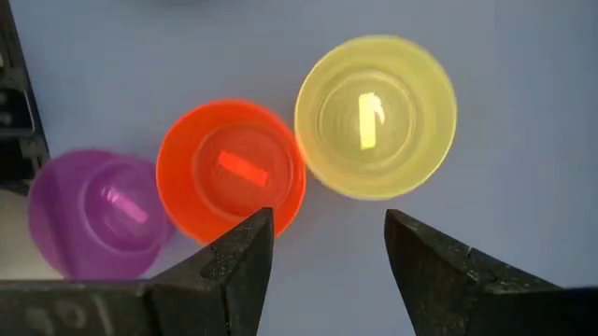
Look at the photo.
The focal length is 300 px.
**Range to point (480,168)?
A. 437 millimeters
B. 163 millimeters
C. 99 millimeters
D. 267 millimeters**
D. 267 millimeters

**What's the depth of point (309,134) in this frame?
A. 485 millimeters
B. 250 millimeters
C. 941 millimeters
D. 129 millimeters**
B. 250 millimeters

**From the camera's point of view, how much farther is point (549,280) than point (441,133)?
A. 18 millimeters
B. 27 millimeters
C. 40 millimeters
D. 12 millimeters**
C. 40 millimeters

